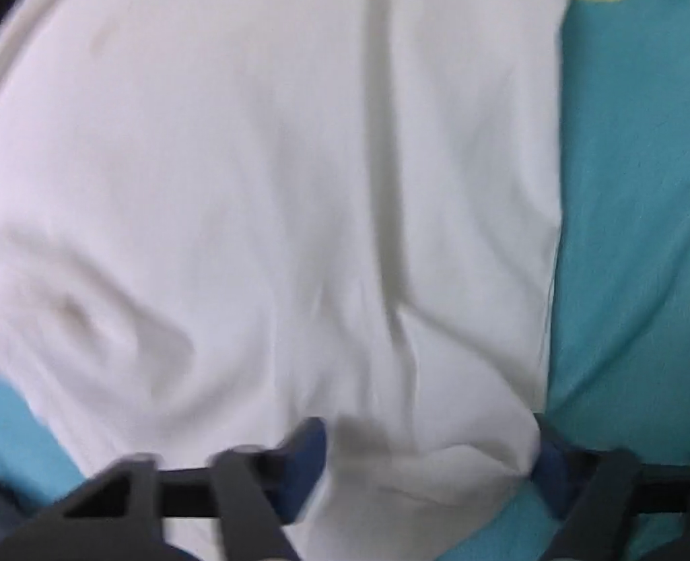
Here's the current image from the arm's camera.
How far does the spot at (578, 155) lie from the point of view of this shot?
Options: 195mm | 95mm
195mm

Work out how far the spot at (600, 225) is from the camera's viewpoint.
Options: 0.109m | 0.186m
0.186m

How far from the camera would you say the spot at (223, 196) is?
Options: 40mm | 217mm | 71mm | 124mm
217mm

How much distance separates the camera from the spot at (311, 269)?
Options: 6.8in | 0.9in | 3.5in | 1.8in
6.8in

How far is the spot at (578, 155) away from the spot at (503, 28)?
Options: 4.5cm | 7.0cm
7.0cm

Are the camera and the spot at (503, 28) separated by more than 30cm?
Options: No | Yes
No

